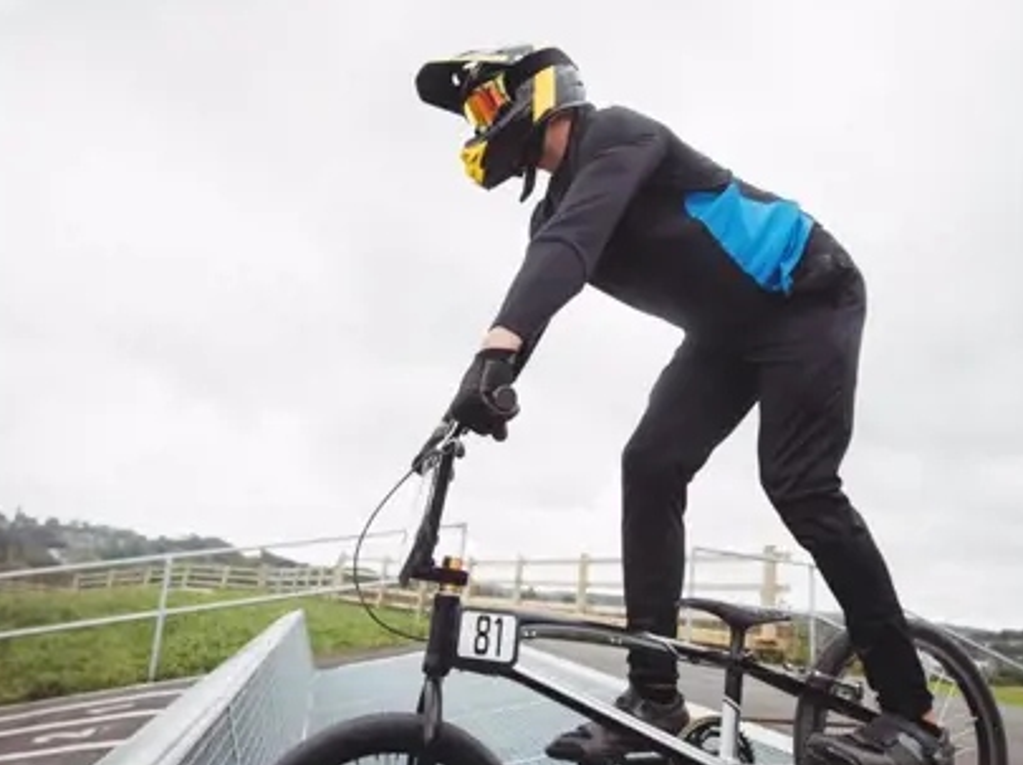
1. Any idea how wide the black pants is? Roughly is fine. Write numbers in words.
thirty-nine centimetres
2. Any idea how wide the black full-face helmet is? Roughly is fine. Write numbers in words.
twenty-eight centimetres
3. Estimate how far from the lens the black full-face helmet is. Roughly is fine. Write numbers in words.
one hundred seventy-two centimetres
